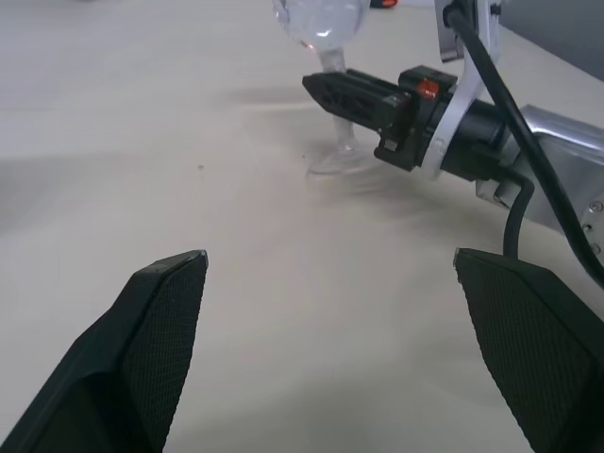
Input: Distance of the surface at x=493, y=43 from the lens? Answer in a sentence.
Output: It's about 202 millimeters away.
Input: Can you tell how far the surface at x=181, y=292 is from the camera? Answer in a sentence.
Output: It's roughly 83 millimeters from the lens.
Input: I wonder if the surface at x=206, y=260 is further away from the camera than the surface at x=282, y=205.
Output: no
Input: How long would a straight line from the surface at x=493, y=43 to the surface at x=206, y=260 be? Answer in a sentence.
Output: It comes to 197 millimeters.
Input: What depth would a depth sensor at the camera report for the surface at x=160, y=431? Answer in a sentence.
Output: The surface at x=160, y=431 sits about 69 millimeters away.
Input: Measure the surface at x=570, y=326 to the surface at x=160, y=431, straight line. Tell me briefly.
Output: 75 millimeters or so.
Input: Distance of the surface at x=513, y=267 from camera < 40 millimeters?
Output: no
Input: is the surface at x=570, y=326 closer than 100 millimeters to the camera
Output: yes
